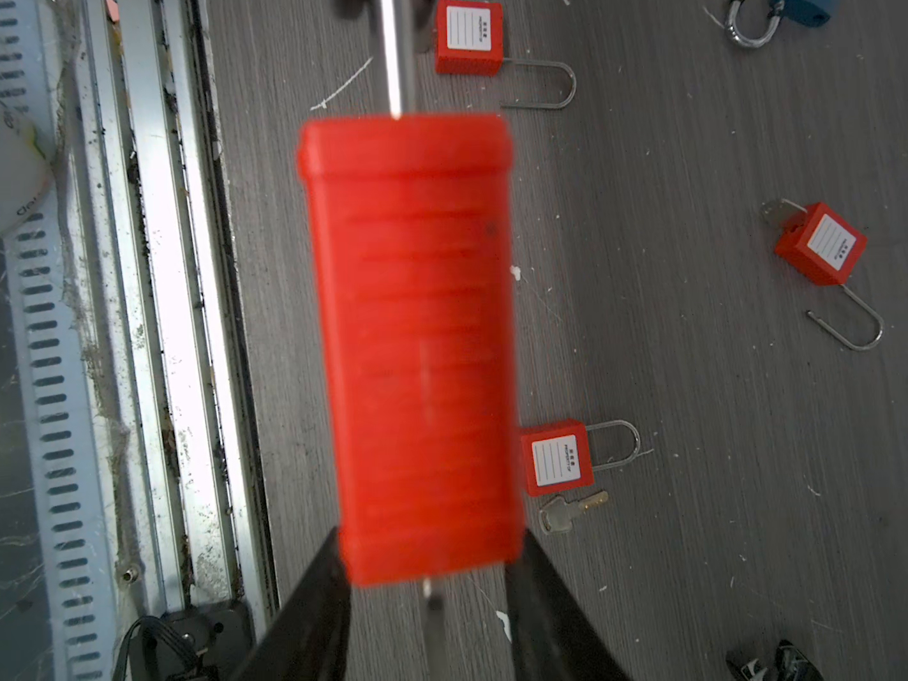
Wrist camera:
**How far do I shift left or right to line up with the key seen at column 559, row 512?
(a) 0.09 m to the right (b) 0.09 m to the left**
a

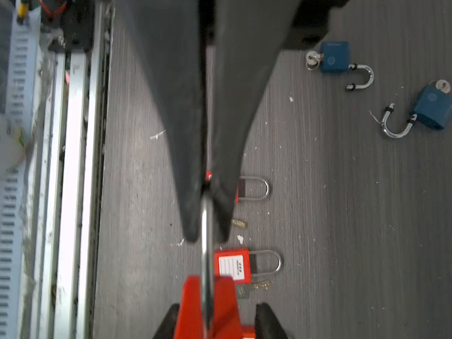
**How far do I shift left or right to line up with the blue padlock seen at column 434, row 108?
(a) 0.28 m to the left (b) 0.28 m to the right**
b

